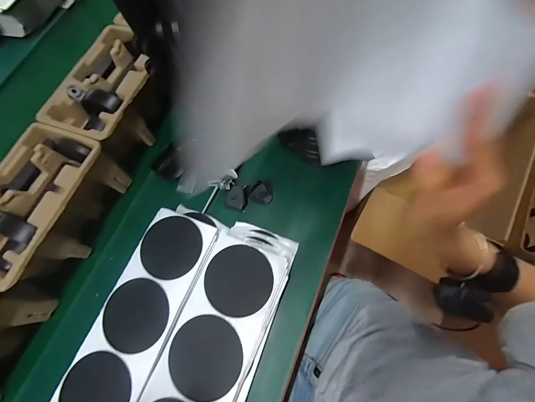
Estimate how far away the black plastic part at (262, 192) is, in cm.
42.4
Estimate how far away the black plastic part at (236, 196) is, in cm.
42.2
